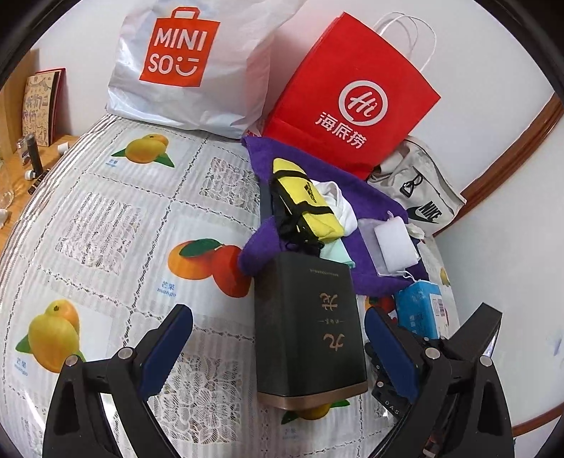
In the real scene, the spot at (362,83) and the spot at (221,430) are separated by 455 mm, point to point.
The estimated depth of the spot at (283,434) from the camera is 130 mm.
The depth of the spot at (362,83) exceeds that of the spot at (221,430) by 159 mm.
